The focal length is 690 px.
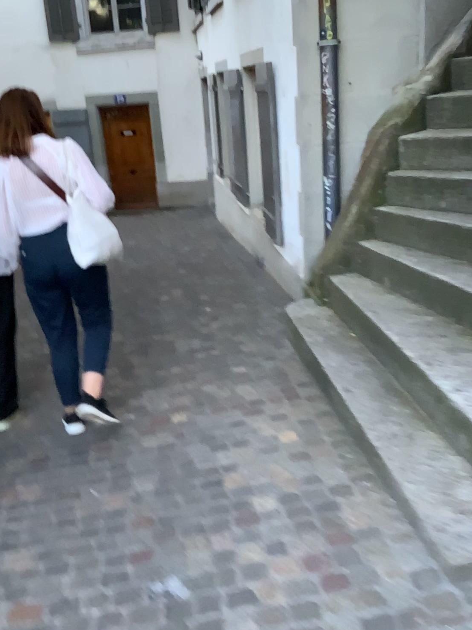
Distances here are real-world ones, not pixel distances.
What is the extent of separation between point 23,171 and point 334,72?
2.35 metres

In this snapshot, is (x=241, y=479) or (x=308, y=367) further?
(x=308, y=367)

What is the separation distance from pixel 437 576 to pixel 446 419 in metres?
0.72

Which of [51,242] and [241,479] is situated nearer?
[241,479]

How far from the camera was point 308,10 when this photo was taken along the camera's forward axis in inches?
175

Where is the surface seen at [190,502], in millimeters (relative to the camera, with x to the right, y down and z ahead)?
(-182, 741, 2754)

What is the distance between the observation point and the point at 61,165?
3.09 metres

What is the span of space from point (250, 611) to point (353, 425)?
112 centimetres

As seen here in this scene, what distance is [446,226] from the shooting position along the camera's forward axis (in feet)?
12.4

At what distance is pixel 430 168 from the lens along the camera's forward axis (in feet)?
13.6

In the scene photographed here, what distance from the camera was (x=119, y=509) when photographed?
277 cm

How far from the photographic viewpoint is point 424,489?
243 cm

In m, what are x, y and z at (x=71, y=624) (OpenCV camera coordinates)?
(-0.51, 0.95, 2.14)

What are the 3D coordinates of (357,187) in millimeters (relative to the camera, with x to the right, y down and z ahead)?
(757, -797, 4305)

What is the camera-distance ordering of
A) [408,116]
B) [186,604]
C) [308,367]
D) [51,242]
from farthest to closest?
[408,116] > [308,367] > [51,242] > [186,604]

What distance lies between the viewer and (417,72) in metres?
4.52

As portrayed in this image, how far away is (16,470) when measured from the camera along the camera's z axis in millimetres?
3225

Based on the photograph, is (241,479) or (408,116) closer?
(241,479)

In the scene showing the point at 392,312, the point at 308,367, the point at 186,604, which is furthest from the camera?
the point at 308,367

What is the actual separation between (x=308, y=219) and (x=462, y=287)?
1569 mm

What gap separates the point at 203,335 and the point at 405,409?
2.17 meters

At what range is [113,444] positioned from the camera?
3.38 meters

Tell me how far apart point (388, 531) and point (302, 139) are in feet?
9.87
